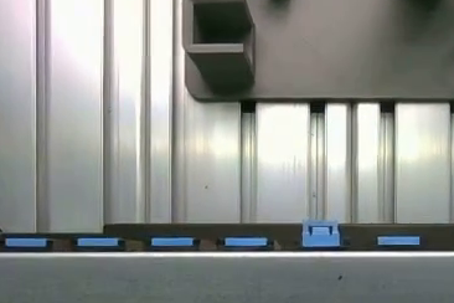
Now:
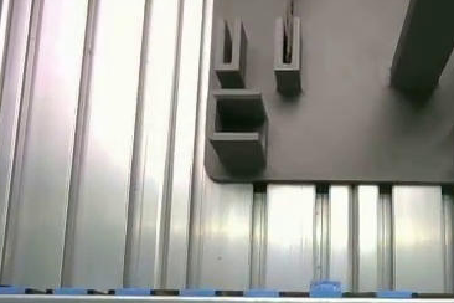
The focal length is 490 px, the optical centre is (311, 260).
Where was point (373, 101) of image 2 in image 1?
[375, 2]
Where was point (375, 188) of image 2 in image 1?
[376, 105]
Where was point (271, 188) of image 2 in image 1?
[260, 107]
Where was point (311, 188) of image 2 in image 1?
[305, 106]
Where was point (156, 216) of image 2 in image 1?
[135, 141]
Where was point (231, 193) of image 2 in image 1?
[216, 113]
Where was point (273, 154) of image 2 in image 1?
[262, 68]
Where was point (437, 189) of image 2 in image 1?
[445, 106]
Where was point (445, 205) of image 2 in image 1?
out of view
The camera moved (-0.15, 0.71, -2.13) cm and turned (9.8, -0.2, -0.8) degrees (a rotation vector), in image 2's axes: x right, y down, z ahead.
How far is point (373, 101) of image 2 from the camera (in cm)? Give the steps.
Match in image 1: (375, 2)
Lens distortion: small
Without the rotation = (375, 2) rotated by (-9.8, 0.2, 0.8) degrees = (375, 102)
Shift in x = 375 − 373 = 2 px, too small to triangulate
Estimated depth ≈ 31.5 cm
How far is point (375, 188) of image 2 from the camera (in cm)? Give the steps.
Match in image 1: (376, 105)
Lens distortion: small
Without the rotation = (376, 105) rotated by (-9.8, 0.2, 0.8) degrees = (377, 194)
Shift in y = 194 − 188 = 6 px, too small to triangulate
Estimated depth ≈ 31.2 cm
